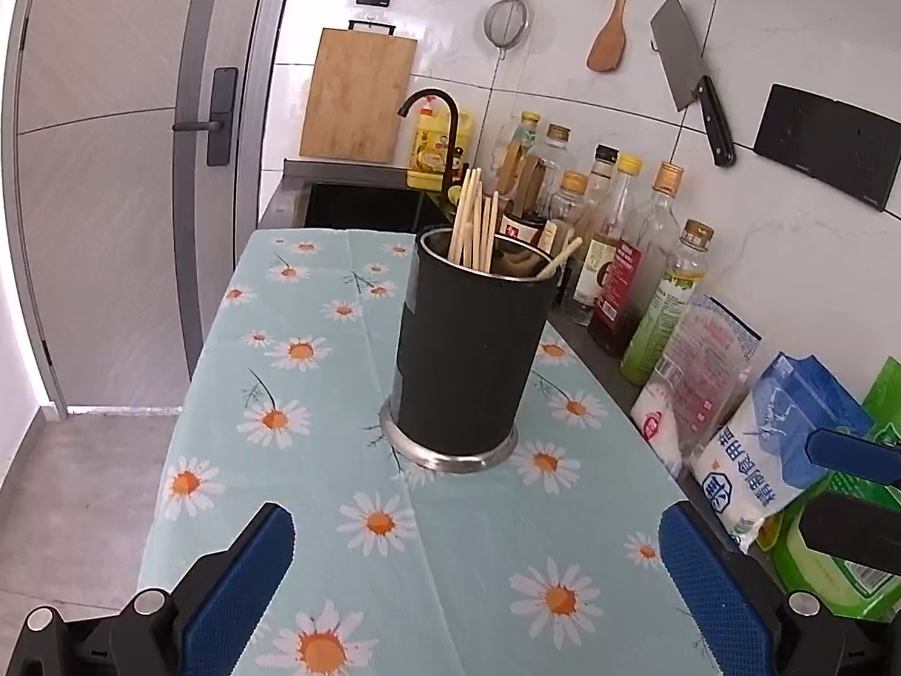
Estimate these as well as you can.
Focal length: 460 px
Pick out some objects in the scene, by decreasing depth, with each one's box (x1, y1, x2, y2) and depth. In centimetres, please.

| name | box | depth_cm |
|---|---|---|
| yellow plastic bottle | [406, 99, 473, 192] | 111.4 |
| wooden cutting board | [300, 28, 417, 164] | 97.7 |
| glass bottle | [492, 110, 540, 195] | 69.2 |
| glass bottle | [512, 124, 573, 216] | 63.9 |
| glass bottle | [537, 171, 588, 256] | 58.7 |
| glass bottle | [563, 154, 643, 325] | 57.9 |
| glass bottle | [589, 162, 683, 358] | 52.2 |
| glass bottle | [620, 220, 714, 386] | 46.0 |
| blue and white bag | [693, 353, 872, 552] | 34.2 |
| black cylindrical container | [382, 228, 557, 472] | 30.3 |

